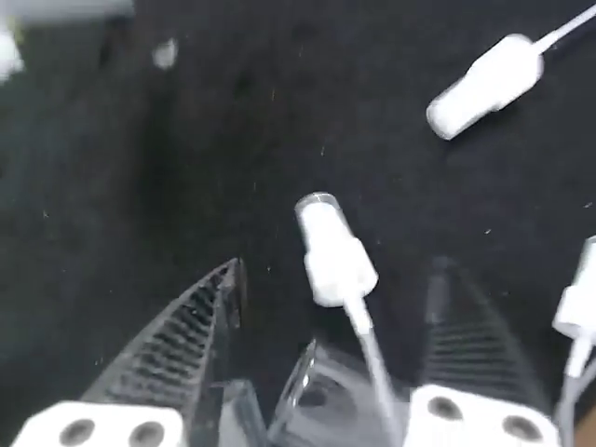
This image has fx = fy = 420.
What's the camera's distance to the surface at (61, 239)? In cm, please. approximately 18.7cm
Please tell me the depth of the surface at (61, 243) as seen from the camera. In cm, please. approximately 18.7cm
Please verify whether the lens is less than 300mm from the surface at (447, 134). yes
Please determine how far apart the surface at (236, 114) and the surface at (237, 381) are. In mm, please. approximately 116mm
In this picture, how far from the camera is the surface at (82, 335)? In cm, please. approximately 18.2cm
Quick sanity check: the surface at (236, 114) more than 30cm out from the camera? no
